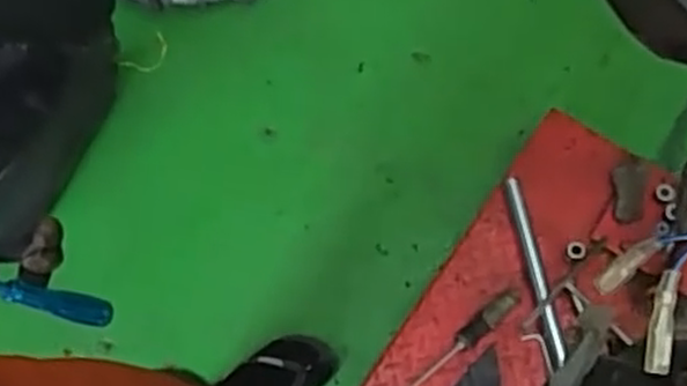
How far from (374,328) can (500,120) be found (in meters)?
0.426

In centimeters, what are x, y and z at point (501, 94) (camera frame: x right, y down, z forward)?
(27.8, -17.3, 154.4)

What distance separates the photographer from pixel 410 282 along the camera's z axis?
140.7cm

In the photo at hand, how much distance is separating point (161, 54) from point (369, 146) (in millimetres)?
403

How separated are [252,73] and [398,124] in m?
0.269

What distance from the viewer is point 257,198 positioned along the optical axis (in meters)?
1.495

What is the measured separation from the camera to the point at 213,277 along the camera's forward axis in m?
1.473

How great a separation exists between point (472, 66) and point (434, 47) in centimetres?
7.6

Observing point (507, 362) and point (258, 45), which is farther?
point (258, 45)

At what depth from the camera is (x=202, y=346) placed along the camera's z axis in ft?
4.684

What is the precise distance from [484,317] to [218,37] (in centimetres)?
69.7

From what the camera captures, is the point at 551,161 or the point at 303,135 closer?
the point at 551,161

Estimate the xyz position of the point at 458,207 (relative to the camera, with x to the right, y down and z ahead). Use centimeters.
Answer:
(18.9, 2.4, 143.2)

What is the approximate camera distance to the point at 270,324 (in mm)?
1430

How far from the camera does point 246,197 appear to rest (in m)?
1.499

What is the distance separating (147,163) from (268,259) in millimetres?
278

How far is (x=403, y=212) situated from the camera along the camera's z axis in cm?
144.2

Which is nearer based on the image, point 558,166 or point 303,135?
point 558,166

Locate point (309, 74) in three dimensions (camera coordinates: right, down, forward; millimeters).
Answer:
(-59, -206, 1539)

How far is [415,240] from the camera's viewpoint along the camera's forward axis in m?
1.422

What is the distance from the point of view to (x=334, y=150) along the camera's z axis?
1491mm
